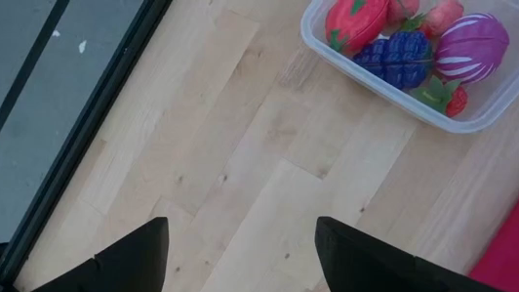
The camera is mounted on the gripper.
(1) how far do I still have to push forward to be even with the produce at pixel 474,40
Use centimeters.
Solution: 17.4 centimeters ahead.
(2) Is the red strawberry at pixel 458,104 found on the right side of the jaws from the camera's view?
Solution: Yes
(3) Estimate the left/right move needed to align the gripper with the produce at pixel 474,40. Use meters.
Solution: It's 0.194 meters to the right.
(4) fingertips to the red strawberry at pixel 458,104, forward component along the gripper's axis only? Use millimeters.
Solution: Approx. 174 millimeters.
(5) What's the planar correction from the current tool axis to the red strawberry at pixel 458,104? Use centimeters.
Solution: You'd move 19.3 centimeters to the right and 2.5 centimeters up.
